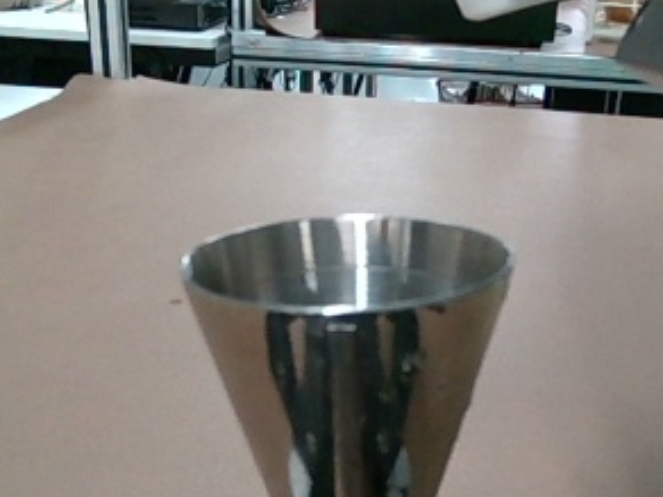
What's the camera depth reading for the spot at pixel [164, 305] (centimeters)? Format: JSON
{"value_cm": 54.6}
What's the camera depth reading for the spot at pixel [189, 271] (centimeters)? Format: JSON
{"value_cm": 12.0}
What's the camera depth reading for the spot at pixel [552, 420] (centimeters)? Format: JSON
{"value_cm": 42.2}
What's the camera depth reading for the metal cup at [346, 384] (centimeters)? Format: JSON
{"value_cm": 10.5}
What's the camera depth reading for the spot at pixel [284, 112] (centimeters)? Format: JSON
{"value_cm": 108.1}
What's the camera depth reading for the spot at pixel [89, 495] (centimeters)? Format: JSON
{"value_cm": 36.6}
